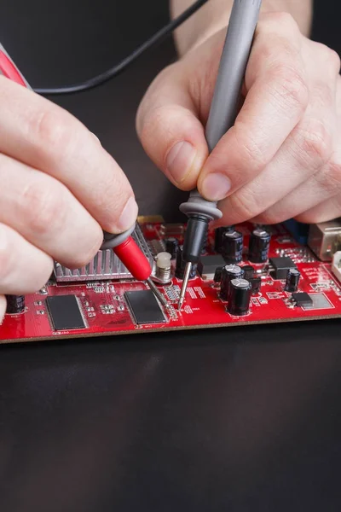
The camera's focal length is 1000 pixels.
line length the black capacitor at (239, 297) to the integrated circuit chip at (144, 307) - 31 mm
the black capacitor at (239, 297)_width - 7 mm
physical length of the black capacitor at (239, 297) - 12 mm
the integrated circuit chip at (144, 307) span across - 10 mm
